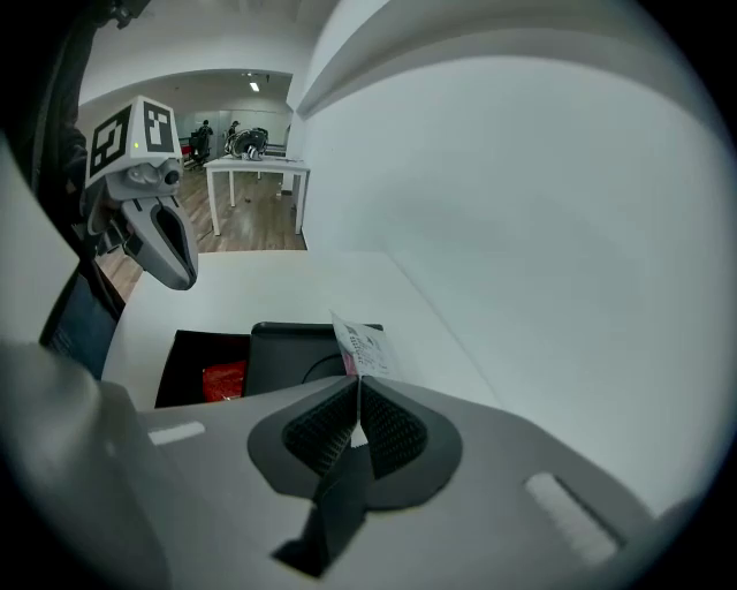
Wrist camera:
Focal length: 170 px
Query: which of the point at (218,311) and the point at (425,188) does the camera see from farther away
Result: point at (425,188)
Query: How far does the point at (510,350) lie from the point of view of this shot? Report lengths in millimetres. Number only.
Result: 231
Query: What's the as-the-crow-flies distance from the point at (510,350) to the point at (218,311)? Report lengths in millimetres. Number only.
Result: 475
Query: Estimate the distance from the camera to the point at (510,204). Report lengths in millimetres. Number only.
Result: 217
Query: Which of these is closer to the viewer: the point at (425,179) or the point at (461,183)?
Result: point at (461,183)
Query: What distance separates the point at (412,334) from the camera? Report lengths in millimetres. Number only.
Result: 303
